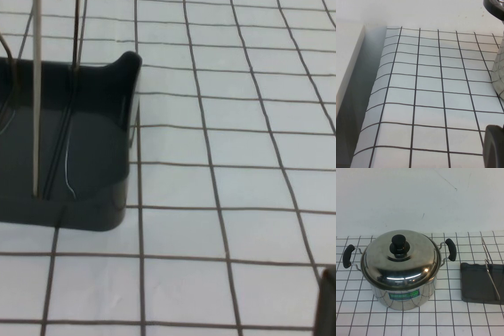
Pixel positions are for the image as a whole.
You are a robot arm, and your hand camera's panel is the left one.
### distance from camera to the surface at <255, 59>?
approximately 47.3 cm

### How far apart, point to point, are the surface at <97, 285> and the surface at <312, 291>?
approximately 11.7 cm

### Please report the distance between the lens and the surface at <59, 35>.
approximately 47.3 cm

### depth of the surface at <188, 152> relative to the surface at <312, 291>, how much more
approximately 7.2 cm

